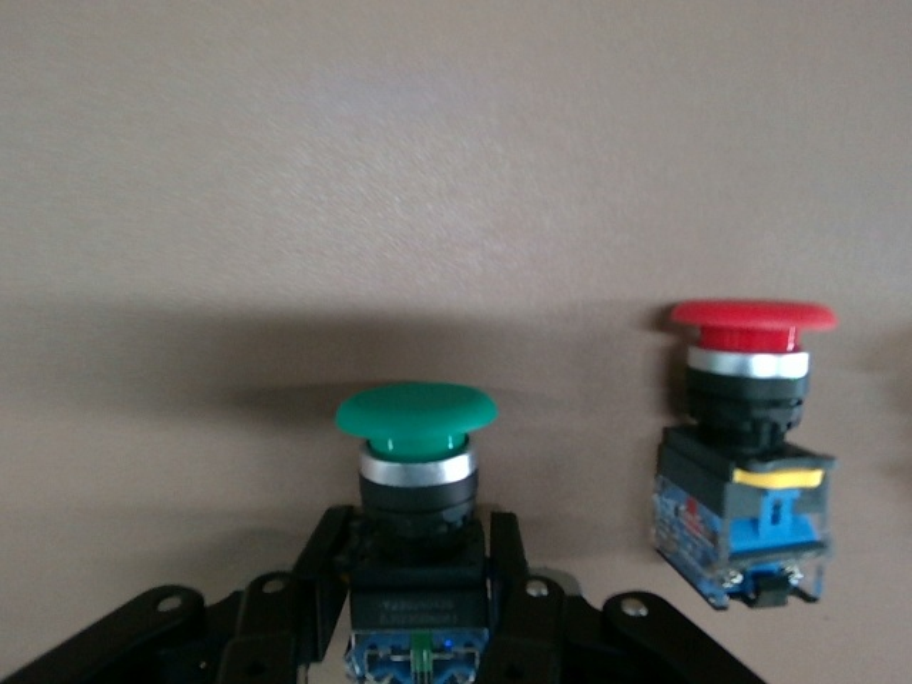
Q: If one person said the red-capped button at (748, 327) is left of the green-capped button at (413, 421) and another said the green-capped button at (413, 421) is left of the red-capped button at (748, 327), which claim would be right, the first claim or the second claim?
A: the second claim
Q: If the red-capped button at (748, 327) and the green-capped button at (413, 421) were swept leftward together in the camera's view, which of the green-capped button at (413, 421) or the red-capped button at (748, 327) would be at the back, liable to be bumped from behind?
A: the red-capped button
